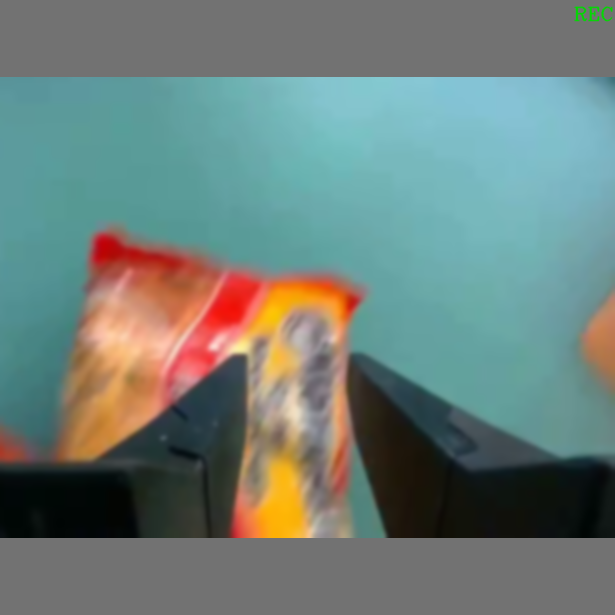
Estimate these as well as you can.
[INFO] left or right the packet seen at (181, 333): Left.
